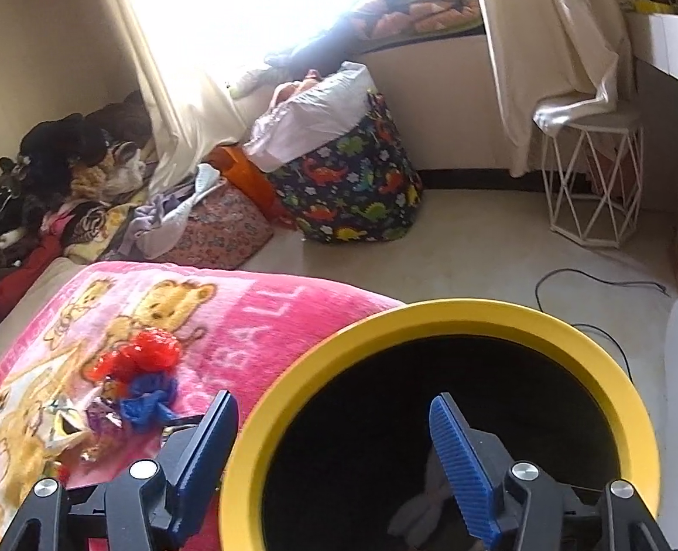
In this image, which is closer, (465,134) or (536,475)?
(536,475)

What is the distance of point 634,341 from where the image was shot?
0.652m

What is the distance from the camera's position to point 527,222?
113.1 centimetres

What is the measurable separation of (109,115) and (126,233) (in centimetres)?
73.9

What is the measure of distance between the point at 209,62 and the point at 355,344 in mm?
1724

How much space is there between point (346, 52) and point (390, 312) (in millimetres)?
1286

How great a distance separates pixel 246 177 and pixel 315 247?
52.1 cm

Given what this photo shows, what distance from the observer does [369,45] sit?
118.8 centimetres

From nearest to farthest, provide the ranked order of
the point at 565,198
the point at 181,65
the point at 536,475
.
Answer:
1. the point at 536,475
2. the point at 565,198
3. the point at 181,65

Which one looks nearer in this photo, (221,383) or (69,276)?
(221,383)

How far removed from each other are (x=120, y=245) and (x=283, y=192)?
88.4 cm

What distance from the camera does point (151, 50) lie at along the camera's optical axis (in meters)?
1.320

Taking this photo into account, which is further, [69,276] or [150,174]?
[150,174]

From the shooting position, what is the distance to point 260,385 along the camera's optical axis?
302mm

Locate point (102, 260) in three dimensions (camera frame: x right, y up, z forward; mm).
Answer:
(-1138, 96, 1463)

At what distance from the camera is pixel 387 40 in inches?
45.01

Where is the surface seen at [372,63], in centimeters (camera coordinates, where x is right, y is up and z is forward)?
(13.1, 83.0, 122.5)

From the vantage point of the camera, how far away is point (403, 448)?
325 mm

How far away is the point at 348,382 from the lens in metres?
0.274

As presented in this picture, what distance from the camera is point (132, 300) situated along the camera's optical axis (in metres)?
0.498

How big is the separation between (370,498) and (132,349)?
294mm

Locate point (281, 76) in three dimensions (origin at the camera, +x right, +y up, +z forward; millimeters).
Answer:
(-255, 917, 1453)

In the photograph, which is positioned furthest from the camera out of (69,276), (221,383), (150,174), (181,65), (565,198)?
(150,174)
